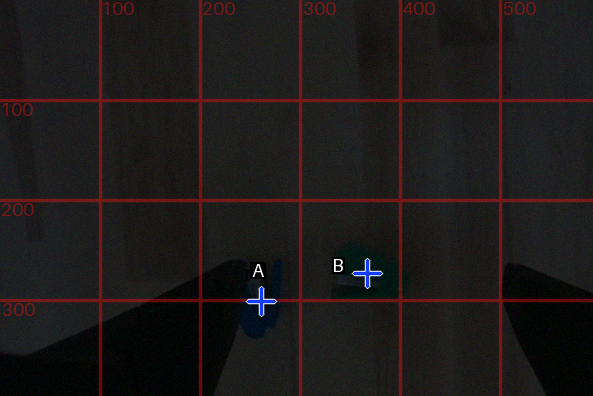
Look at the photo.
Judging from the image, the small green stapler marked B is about four centimetres long.
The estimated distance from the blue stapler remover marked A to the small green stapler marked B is six centimetres.
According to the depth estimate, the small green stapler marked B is nineteen centimetres from the camera.
